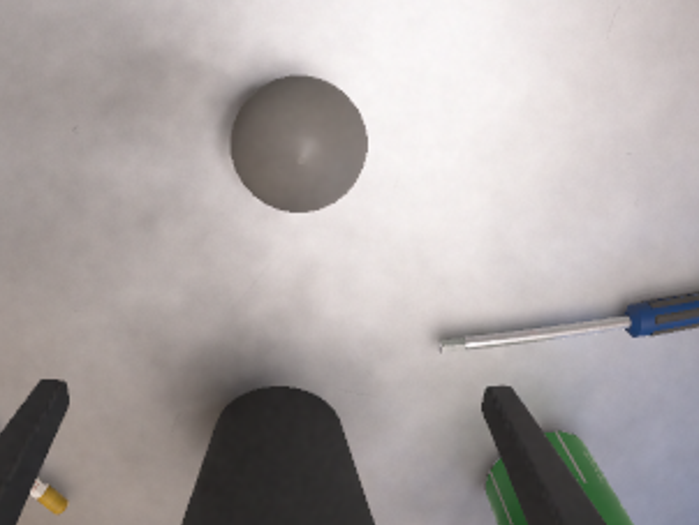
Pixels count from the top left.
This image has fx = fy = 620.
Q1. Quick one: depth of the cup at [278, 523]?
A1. around 16.7 cm

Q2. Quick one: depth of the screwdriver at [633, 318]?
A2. around 24.3 cm

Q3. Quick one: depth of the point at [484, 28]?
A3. around 20.0 cm

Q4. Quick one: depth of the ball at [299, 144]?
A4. around 16.7 cm

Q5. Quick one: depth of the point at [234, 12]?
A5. around 18.9 cm

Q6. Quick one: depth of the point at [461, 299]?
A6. around 24.1 cm

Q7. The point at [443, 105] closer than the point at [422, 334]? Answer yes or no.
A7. yes

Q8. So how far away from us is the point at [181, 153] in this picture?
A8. around 20.6 cm

